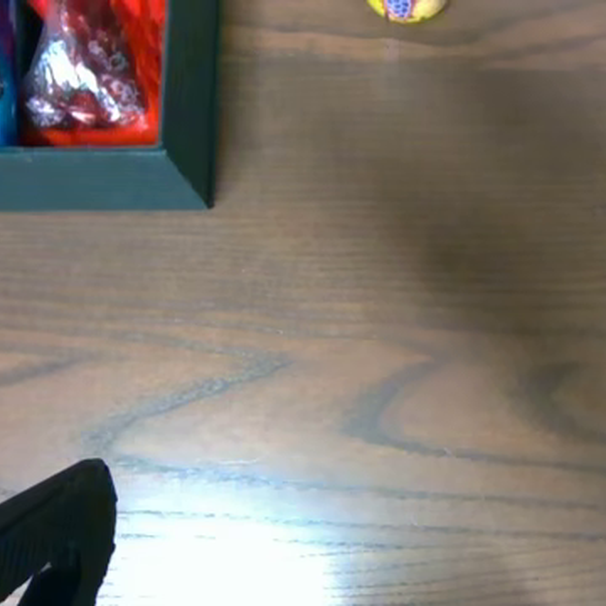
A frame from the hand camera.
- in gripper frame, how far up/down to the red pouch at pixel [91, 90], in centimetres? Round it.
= 5 up
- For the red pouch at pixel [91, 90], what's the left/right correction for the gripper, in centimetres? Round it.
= 14 to the left
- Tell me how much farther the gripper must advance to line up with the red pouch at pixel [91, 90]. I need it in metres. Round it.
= 0.22
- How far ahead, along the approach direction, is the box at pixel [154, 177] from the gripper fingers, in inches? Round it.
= 7
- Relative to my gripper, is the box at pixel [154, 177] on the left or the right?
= left
